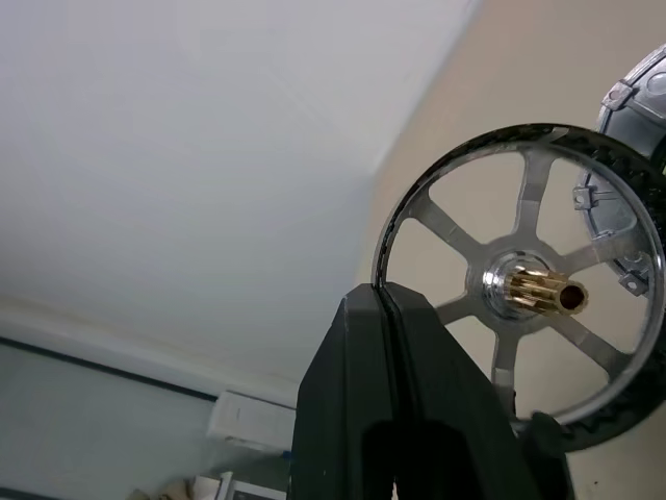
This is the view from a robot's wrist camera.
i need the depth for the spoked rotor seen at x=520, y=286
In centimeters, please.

~9.5cm

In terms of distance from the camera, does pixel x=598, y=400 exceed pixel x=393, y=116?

Nope

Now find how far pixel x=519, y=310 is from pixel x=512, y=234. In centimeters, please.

~2.0cm

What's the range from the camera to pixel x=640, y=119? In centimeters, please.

~13.1cm

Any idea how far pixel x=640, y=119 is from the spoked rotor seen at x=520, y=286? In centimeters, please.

~8.3cm

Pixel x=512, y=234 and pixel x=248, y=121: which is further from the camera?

Pixel x=248, y=121

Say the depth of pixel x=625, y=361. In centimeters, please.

~9.5cm

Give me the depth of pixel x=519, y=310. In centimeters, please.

~9.8cm

